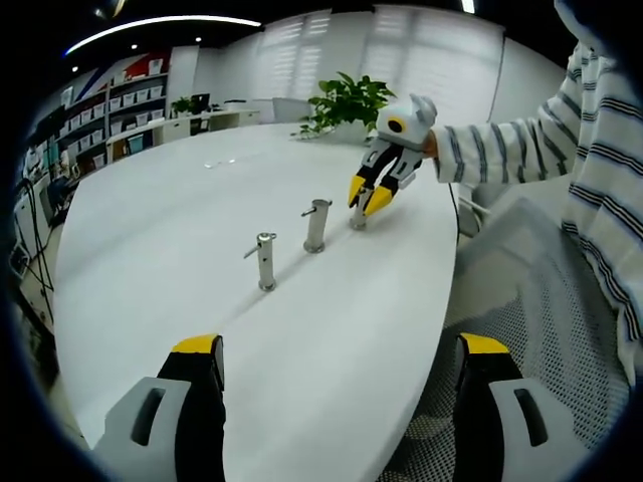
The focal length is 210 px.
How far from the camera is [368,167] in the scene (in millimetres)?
301

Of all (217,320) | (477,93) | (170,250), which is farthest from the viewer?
(477,93)

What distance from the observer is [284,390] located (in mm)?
132

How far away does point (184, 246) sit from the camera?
0.742 feet

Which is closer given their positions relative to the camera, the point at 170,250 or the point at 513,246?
the point at 170,250

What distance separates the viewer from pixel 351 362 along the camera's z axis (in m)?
0.162

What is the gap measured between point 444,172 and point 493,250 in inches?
6.18

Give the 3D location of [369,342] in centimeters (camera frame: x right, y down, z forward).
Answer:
(3.1, 8.9, 17.9)

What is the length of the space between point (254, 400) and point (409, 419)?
123 mm

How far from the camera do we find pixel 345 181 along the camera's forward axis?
48.8cm

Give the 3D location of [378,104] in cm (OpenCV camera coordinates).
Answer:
(19.2, -63.2, 78.9)

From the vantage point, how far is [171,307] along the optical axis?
0.158 meters

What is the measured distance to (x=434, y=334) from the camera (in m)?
0.194

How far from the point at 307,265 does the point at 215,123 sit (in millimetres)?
3909

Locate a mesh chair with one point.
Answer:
[522,291]

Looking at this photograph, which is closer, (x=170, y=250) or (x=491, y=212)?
(x=170, y=250)

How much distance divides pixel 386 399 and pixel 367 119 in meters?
0.989

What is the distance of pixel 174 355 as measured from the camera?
6.5cm
